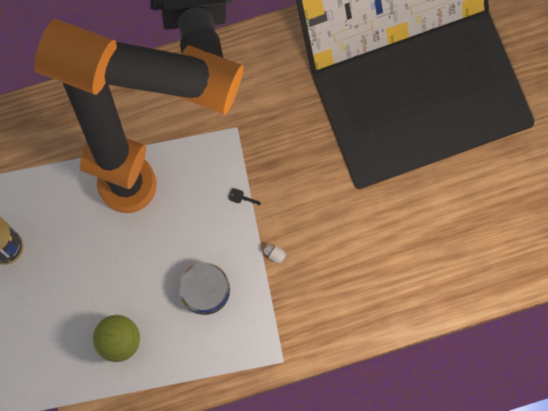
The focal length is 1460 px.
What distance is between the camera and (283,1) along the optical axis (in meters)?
3.232

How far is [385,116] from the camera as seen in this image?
251.0 cm

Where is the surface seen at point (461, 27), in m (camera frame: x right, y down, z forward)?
(0.327, -0.310, 2.542)

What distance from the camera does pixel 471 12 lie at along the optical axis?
99.69 inches

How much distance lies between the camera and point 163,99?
2.541m

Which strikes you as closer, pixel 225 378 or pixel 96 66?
pixel 96 66

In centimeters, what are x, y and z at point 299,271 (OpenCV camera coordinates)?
(4.3, 11.1, 246.9)

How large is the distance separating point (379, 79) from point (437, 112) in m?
0.115

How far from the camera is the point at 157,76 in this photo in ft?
6.463

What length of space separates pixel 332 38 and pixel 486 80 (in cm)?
28.1

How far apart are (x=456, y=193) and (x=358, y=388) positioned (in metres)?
0.697

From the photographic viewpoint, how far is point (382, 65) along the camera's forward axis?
2530mm

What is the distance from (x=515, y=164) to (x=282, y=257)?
0.431 m

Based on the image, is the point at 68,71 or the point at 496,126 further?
the point at 496,126

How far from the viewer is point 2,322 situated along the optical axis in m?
2.463

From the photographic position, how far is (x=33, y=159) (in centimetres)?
252.3

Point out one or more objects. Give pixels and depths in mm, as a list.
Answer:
- key (241, 197): 2495 mm
- plug (275, 253): 2451 mm
